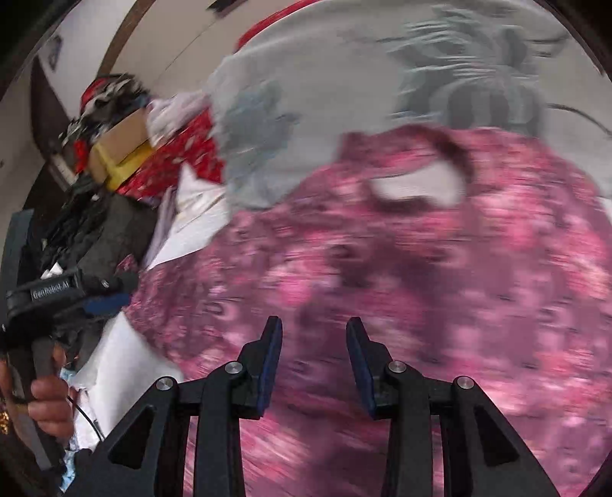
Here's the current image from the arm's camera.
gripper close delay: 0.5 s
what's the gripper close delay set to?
0.5 s
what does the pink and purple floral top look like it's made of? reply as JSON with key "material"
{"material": "fabric"}
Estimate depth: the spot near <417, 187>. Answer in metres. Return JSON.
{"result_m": 0.168}
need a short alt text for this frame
Gripper jaws over a floral top laid flat
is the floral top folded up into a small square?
No, it's spread out
